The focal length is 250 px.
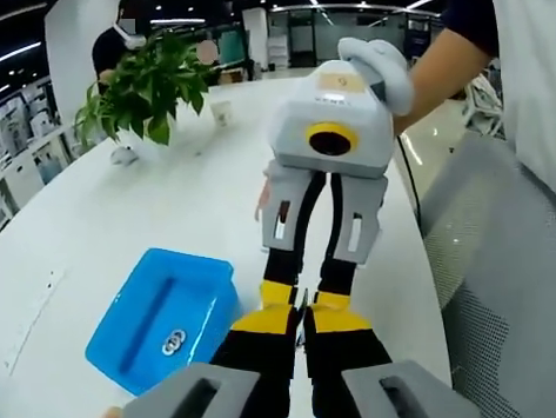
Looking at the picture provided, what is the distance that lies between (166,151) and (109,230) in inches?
13.57

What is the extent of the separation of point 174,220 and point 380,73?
39.1cm

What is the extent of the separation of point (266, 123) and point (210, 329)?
0.676 metres

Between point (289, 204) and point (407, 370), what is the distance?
0.440ft

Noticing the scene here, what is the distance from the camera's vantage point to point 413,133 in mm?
2470

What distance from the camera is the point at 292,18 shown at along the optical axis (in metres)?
4.843

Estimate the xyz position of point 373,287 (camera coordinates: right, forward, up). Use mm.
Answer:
(109, 265, -94)

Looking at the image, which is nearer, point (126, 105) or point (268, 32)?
point (126, 105)

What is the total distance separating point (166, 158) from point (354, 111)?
640mm

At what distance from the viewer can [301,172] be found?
0.573 ft

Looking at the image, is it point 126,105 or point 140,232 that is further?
point 126,105

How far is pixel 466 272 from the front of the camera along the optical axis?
238 millimetres

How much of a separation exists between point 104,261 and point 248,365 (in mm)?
398

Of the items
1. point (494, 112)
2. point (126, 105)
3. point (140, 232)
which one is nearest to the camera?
point (140, 232)

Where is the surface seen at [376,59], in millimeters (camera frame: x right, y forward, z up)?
(56, 116, 86)

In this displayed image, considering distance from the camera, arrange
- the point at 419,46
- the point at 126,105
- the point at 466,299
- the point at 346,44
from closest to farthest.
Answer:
the point at 346,44 < the point at 466,299 < the point at 126,105 < the point at 419,46

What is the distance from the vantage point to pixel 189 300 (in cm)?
27.7

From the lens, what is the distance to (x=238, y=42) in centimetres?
146.1

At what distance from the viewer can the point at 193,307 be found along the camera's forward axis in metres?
0.268

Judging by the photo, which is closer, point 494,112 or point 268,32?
point 494,112

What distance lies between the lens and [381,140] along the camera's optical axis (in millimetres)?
123

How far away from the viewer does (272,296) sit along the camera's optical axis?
0.156 m

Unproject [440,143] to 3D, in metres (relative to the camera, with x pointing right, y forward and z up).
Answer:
(1.750, 2.195, 0.695)
